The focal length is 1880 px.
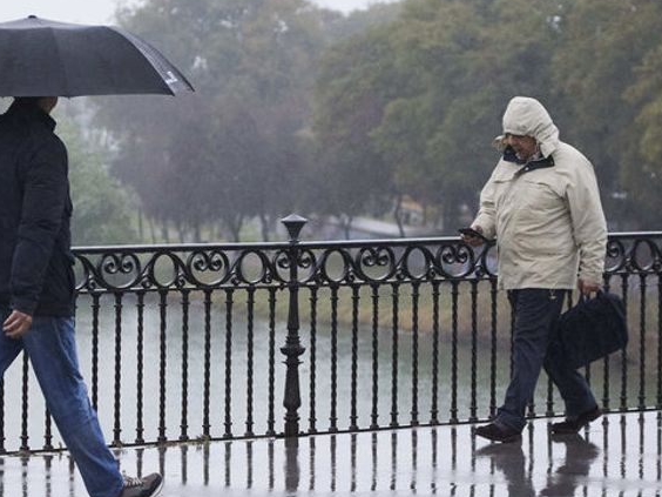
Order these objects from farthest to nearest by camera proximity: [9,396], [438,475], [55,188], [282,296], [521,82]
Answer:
[521,82] → [282,296] → [9,396] → [438,475] → [55,188]

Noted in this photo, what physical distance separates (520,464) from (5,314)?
2.91 m

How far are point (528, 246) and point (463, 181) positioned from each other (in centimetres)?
6116

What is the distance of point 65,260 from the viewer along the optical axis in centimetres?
734

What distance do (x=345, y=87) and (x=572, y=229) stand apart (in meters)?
70.6

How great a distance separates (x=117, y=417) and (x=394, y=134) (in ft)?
214

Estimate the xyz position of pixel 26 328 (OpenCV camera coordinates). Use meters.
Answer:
(-1.17, 0.31, 7.23)

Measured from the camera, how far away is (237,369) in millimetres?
44144

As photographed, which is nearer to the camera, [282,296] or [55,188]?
[55,188]

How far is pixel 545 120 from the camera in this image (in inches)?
365

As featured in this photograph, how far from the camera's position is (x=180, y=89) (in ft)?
25.5

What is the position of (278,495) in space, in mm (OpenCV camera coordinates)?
(-229, 1078, 8270)

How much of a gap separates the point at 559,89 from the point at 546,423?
58.7 m

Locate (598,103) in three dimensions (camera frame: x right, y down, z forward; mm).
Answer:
(8738, -4736, 62138)

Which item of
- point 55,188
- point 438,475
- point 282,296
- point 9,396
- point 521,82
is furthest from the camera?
point 521,82

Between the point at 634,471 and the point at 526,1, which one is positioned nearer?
the point at 634,471

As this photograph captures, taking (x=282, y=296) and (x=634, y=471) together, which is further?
(x=282, y=296)

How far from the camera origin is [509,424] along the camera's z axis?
964 cm

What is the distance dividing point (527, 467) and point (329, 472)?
97 centimetres

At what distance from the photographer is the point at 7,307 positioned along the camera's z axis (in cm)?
734

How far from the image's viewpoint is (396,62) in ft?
248

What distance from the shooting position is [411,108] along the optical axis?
73460 mm

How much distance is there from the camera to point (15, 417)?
3379 centimetres
